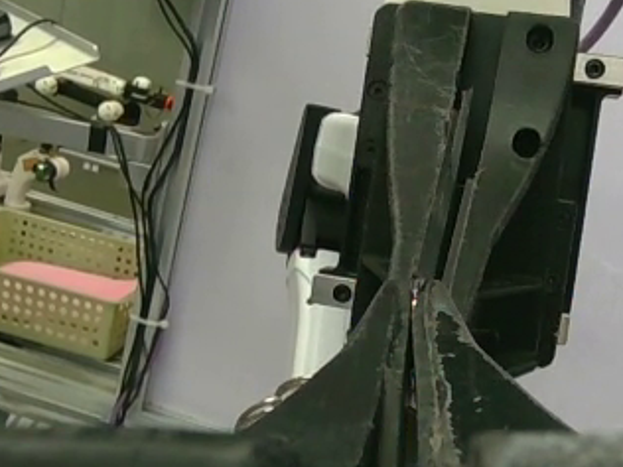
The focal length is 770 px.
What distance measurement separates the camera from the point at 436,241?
0.18 metres

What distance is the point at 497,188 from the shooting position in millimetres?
188

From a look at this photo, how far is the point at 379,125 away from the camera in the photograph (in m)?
0.23

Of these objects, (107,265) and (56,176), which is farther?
(56,176)

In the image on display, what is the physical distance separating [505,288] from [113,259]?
42.47 inches

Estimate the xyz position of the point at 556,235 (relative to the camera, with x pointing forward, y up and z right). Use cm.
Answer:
(21.6, -0.1, 7.1)

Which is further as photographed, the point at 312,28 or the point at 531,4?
the point at 312,28

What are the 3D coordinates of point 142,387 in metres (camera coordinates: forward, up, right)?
(0.897, -0.170, -0.183)

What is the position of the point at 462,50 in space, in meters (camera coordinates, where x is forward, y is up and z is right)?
(0.210, 0.051, 0.042)

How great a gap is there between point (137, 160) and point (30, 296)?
0.28 metres

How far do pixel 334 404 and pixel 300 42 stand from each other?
0.72 meters

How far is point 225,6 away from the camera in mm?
779

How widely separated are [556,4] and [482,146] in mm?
65

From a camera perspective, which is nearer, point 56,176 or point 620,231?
point 620,231

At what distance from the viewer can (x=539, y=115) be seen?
19.9 centimetres

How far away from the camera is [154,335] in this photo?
2.877 ft

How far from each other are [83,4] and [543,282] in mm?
2476

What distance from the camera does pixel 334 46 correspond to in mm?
772

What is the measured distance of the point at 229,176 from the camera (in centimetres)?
82.9

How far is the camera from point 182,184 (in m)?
0.83

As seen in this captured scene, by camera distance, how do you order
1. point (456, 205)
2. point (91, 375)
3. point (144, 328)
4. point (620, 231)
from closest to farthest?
point (456, 205)
point (620, 231)
point (144, 328)
point (91, 375)

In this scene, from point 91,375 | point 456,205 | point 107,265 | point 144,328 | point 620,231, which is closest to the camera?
point 456,205
